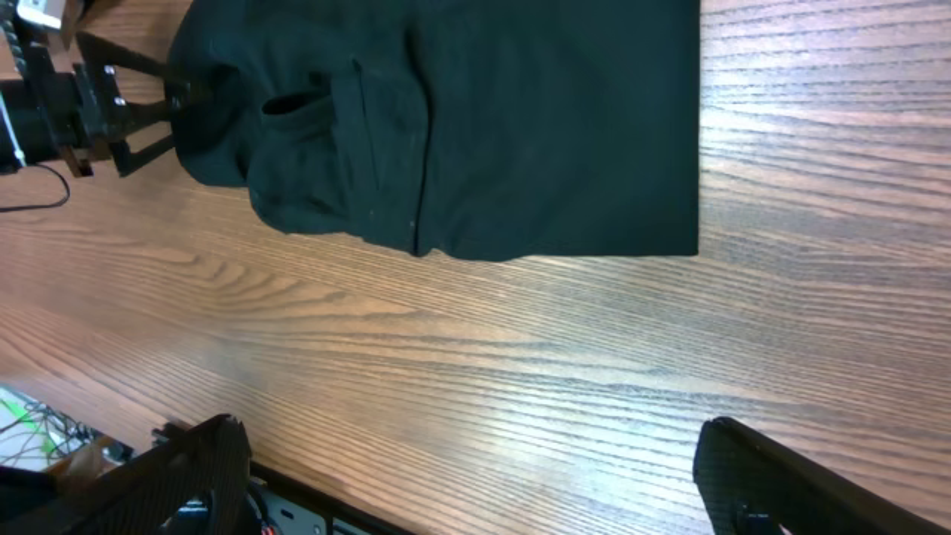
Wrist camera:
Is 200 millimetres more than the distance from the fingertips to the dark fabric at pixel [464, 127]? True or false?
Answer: false
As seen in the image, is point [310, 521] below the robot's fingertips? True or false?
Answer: true
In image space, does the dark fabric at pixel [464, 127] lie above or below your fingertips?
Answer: above
